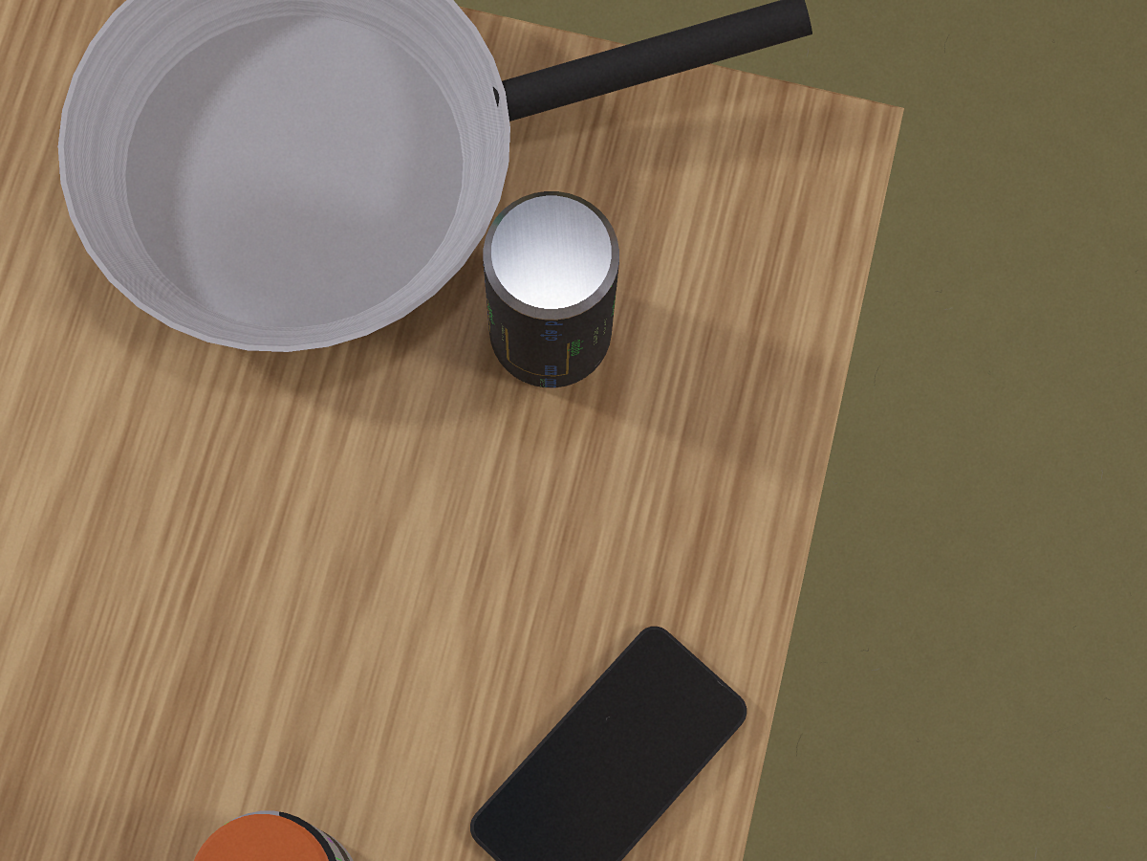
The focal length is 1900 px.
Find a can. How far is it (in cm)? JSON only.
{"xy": [551, 288], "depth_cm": 91.0}
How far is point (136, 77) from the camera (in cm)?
105.2
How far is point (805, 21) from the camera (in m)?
1.005
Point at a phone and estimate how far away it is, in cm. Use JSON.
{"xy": [613, 759], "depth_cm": 96.4}
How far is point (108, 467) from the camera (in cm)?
100.9
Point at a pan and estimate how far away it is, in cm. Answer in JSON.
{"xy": [316, 152], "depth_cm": 105.5}
